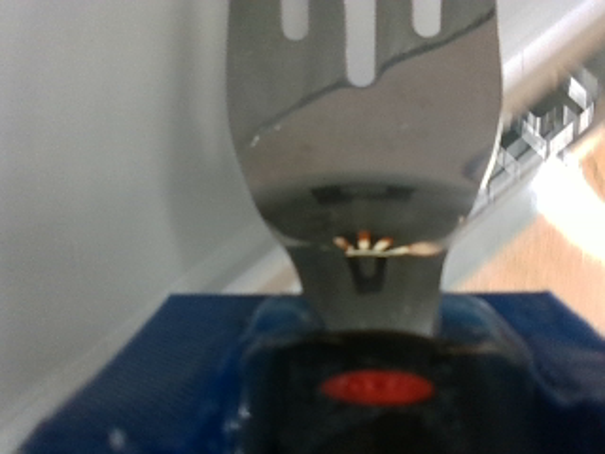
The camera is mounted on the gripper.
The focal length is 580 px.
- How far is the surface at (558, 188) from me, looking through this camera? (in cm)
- Around 34.9 cm
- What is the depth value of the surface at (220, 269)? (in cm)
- Around 15.0 cm
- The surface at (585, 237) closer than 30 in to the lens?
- Yes
